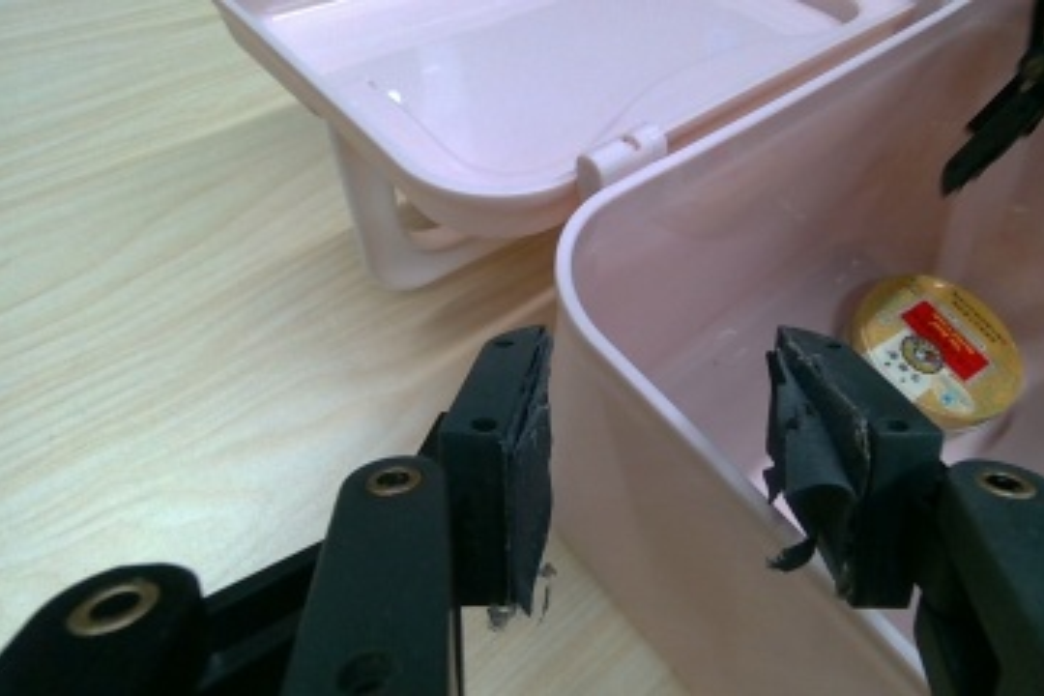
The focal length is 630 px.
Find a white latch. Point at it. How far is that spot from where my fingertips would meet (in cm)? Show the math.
Where the fingertips would meet: at (662, 389), depth ≈ 11.4 cm
White latch: at (627, 152), depth ≈ 13.2 cm
Ahead = object depth - fingertip depth = 13.2 - 11.4 = 1.8 cm
Right of the fingertips ≈ -0.6 cm
Down from the fingertips ≈ -4.9 cm
Total distance = √(ahead² + right² + down²) = √(1.8² + (-0.6)² + (-4.9)²) = 5.3 cm
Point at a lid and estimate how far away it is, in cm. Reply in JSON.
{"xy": [479, 91], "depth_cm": 19.5}
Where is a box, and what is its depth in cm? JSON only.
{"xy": [738, 242], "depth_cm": 20.5}
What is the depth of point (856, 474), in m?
0.077
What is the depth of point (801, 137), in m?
0.181
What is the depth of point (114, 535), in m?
0.195
